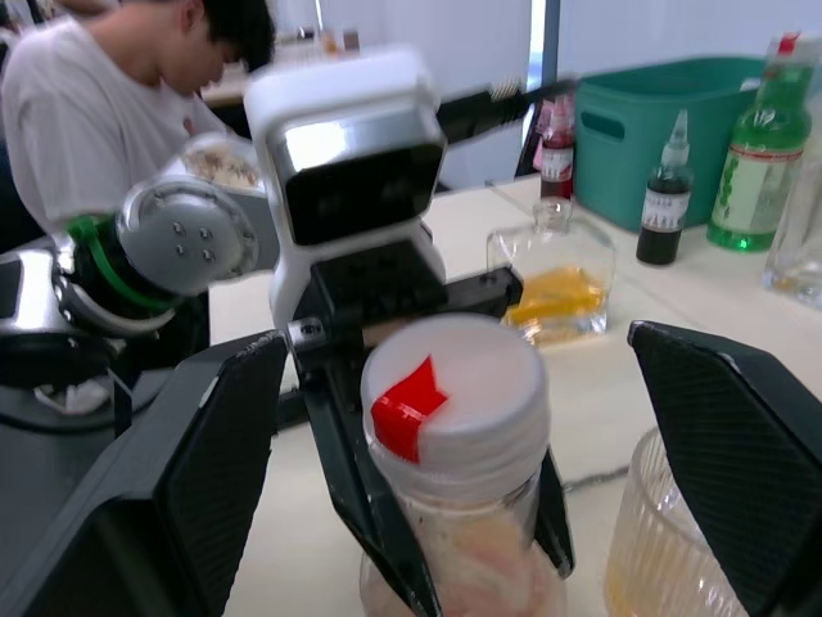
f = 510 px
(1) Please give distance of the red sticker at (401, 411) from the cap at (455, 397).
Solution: around 10 millimeters
